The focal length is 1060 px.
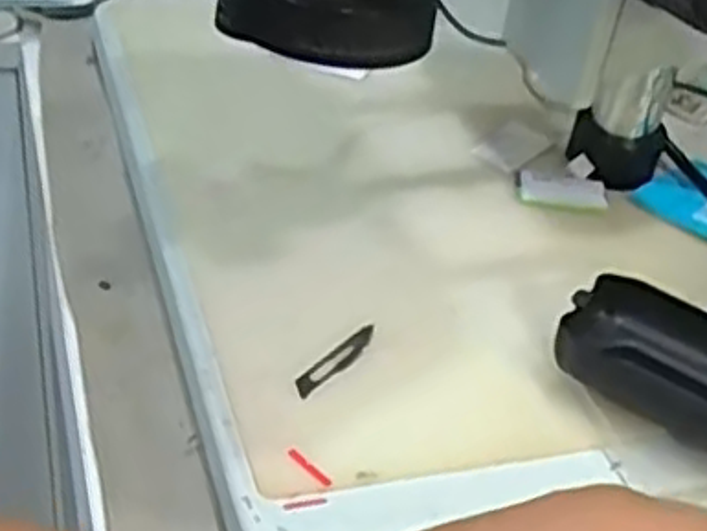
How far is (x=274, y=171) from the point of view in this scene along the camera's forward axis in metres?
0.47

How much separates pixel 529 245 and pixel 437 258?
0.04 meters

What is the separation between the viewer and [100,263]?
0.45 m

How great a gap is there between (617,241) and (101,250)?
225 millimetres

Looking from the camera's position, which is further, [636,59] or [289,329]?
[636,59]

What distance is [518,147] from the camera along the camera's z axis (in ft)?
1.69

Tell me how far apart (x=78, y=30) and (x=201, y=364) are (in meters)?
0.30

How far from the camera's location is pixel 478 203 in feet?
1.58

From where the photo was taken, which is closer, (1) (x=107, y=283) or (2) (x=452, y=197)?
(1) (x=107, y=283)

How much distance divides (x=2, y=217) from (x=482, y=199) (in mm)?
324

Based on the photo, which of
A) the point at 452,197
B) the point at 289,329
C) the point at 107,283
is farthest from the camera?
the point at 452,197

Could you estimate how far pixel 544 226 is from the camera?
47.1 cm

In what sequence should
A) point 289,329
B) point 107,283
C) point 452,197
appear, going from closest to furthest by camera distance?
1. point 289,329
2. point 107,283
3. point 452,197

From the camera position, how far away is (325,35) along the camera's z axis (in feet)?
1.22

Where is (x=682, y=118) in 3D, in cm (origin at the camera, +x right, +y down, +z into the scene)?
(17.9, -7.9, 58.9)

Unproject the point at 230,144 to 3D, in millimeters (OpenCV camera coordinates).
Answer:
(-56, -54, 482)

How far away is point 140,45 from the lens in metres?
0.57

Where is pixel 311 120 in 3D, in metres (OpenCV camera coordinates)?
(-0.020, -0.068, 0.507)

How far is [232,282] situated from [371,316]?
0.06m

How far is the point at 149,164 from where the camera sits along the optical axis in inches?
18.48

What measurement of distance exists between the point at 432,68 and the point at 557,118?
6.8cm

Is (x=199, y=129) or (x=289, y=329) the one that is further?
(x=199, y=129)

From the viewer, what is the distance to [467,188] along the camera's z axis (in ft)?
1.60
